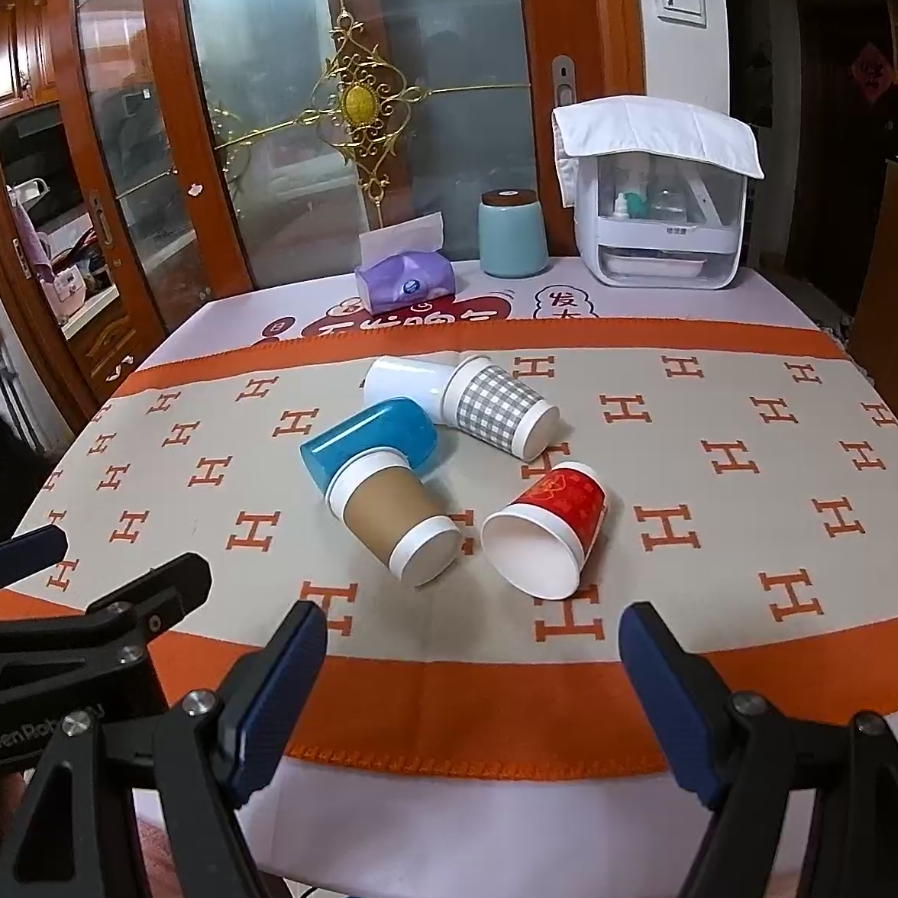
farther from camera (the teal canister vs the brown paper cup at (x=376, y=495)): the teal canister
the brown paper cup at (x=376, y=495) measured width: 6cm
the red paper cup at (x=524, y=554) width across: 6cm
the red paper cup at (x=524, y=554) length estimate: 9cm
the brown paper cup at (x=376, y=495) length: 10cm
